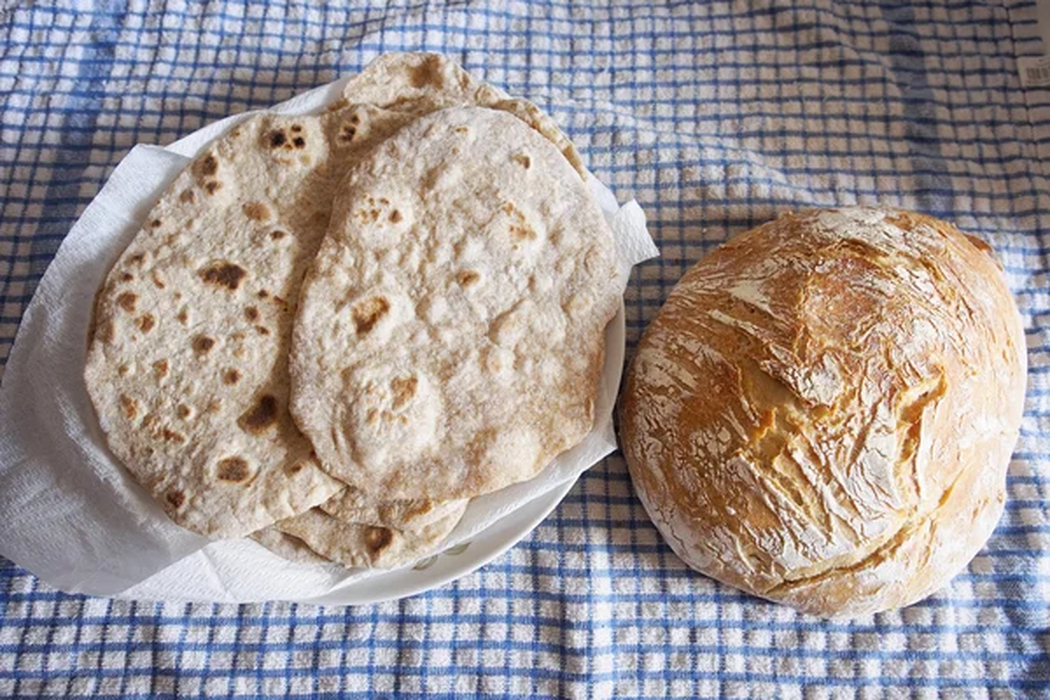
<question>Is the gap between the camera and the tortilla at pixel (455,310) smaller than 100 cm? True or false?</question>
<answer>True.</answer>
<question>Report the depth value at the stack of flatbread at pixel (359,317). Answer in centimeters.</question>
<answer>Around 54.0 cm.</answer>
<question>From the camera's point of view, which is nearer: the flatbread at pixel (238,303) or pixel (247,81)?</question>
<answer>The flatbread at pixel (238,303).</answer>
<question>At what distance from the camera does the round bread loaf at pixel (832,408) appear in centimeters?</question>
<answer>Around 53.1 cm.</answer>
<question>distance from camera to pixel (6,119) in centimeters?</question>
<answer>Around 71.1 cm.</answer>
